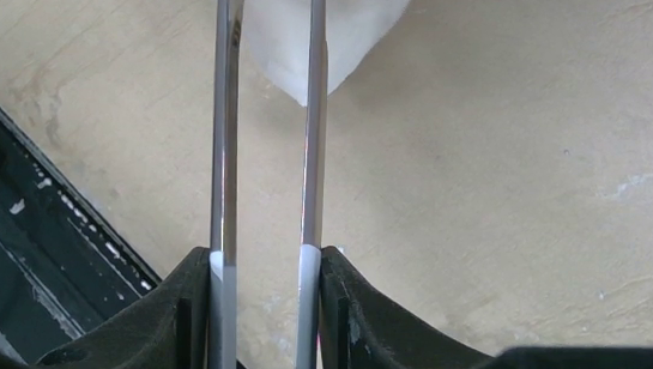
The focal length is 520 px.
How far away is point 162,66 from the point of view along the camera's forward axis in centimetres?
34.9

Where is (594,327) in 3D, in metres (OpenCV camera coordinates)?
(0.145, 0.078, 0.293)

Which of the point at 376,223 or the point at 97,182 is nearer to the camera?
the point at 376,223

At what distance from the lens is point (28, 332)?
347 millimetres

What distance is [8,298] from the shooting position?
35.2 centimetres

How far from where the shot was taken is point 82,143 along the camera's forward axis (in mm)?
357

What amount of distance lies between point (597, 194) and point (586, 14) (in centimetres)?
10.0

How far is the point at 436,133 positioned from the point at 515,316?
0.372ft

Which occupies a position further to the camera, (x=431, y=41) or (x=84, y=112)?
(x=84, y=112)

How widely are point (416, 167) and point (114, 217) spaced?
20.7cm

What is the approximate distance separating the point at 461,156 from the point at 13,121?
1.058 ft

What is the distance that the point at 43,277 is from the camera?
0.350 m

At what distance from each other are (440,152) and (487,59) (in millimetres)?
60

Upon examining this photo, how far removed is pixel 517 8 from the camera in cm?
31.2

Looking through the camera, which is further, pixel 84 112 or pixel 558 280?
pixel 84 112

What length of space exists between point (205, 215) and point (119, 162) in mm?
76

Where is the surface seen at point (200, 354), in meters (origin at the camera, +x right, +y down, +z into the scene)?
(-0.027, 0.036, 0.106)

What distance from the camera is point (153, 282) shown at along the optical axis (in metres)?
0.340

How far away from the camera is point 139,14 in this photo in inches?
13.99

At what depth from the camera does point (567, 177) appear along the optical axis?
0.301m

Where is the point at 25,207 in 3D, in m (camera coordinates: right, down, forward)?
(-0.222, 0.017, 0.359)
